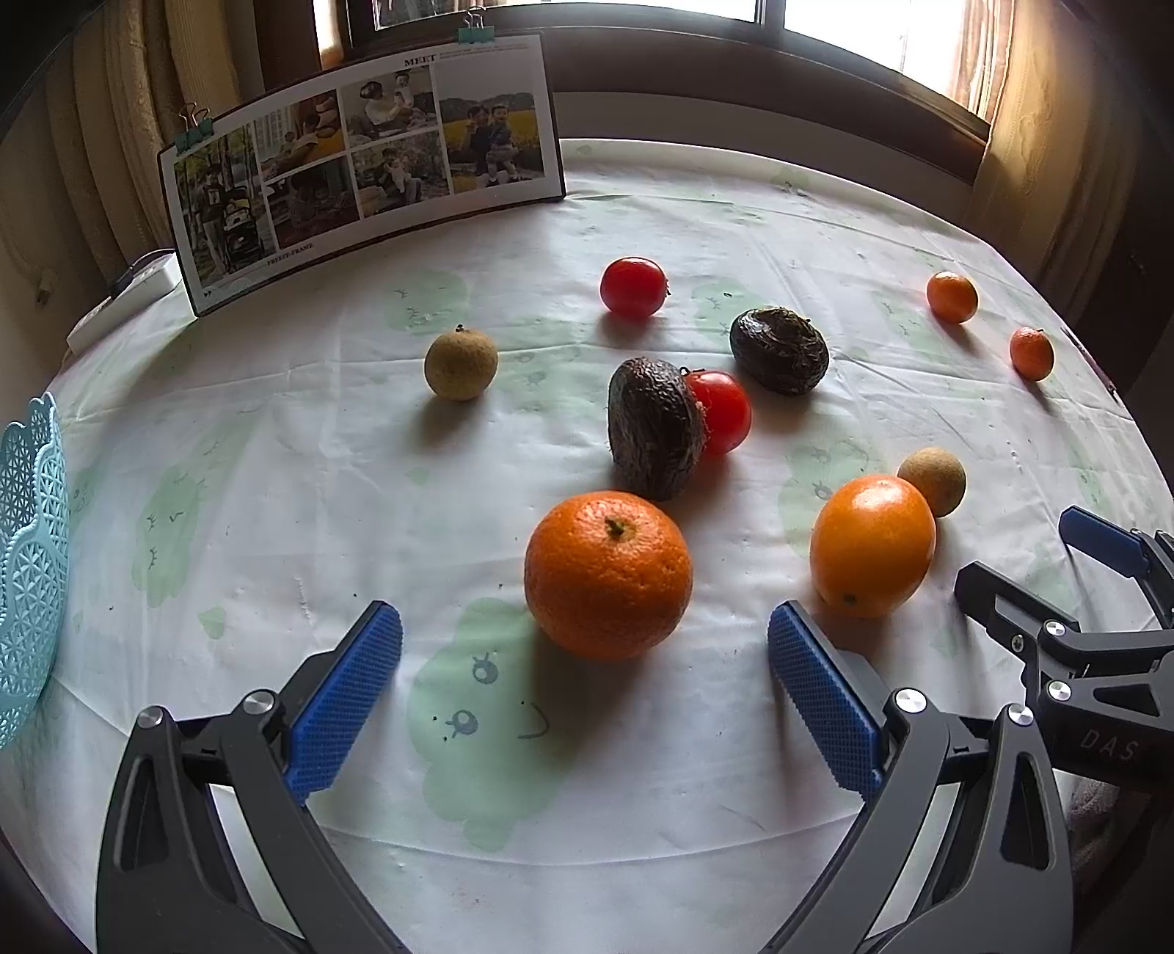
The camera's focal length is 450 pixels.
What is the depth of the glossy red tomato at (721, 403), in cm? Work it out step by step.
Actual size: about 2.6 cm
Endpoints: (712, 370), (734, 449)
Size in the image = sqrt((734 - 712)^2 + (449 - 370)^2) = 82 px
Distance from the camera = focal length * actual size / size in the image = 450 * 2.6 / 82 = 14.3 cm
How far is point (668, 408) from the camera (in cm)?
11.3
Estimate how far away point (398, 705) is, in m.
0.100
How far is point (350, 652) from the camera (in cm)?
8.5
